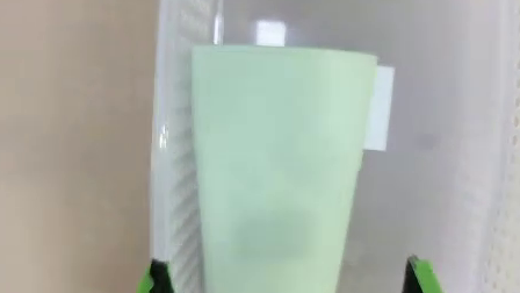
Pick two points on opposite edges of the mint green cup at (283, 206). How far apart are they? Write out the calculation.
Actual size ≈ 6.7 cm
Edge pixels: (199, 206), (352, 206)
Size in the image = 352 − 199 = 153 px
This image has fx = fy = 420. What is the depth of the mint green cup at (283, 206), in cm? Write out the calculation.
Distance = focal length × actual size ÷ size in the image = 420 × 6.7 ÷ 153 = 18.4 cm
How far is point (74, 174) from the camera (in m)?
0.259
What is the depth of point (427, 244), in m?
0.266
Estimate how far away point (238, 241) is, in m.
0.175
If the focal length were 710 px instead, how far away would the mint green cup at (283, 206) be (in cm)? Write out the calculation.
Distance = focal length × actual size ÷ size in the image = 710 × 6.7 ÷ 153 = 31.1 cm
